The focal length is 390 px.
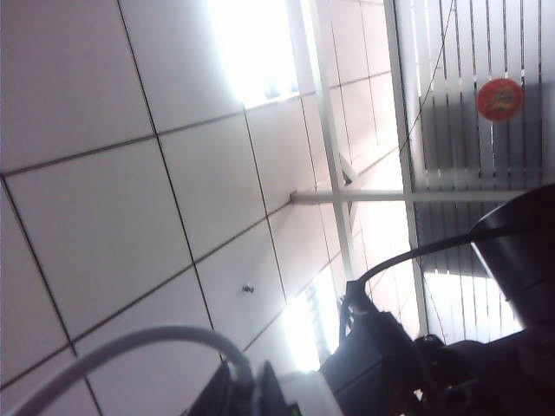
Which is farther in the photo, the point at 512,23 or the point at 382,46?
the point at 382,46

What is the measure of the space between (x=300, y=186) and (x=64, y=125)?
52.46 inches

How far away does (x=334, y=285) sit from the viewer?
8.656 feet

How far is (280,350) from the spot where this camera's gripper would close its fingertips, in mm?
2223

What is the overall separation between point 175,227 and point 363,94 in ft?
6.262

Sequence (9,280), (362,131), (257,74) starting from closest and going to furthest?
(9,280) < (257,74) < (362,131)

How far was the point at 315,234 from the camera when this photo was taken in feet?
8.046

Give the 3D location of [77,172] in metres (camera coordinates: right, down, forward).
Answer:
(-0.682, -0.122, 1.301)

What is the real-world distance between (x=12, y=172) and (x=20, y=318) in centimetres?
43.2

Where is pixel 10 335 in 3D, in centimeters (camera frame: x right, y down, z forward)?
(-80.4, 37.2, 115.6)

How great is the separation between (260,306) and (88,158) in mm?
1118

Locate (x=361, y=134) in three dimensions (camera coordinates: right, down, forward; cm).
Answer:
(56.1, -54.9, 290.6)

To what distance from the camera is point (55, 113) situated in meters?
1.245

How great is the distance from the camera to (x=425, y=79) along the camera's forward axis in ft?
5.611

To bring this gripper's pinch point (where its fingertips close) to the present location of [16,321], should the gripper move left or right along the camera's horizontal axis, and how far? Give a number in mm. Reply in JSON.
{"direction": "left", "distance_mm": 786}

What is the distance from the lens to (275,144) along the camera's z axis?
2130 millimetres

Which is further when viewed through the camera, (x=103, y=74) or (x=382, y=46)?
(x=382, y=46)

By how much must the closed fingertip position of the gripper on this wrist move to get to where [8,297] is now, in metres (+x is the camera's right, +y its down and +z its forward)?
(-0.797, 0.221, 1.055)

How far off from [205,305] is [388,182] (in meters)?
1.367

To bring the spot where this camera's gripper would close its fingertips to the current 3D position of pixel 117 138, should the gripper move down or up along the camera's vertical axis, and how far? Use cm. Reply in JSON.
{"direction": "up", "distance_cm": 29.1}

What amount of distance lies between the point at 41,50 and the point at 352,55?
6.848ft

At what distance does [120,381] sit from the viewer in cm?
142.8

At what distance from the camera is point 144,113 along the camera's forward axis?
1493 millimetres

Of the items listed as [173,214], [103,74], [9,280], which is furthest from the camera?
[173,214]

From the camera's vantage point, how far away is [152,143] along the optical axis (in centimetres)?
152.4

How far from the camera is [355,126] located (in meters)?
2.832

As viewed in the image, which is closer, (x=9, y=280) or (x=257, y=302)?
(x=9, y=280)
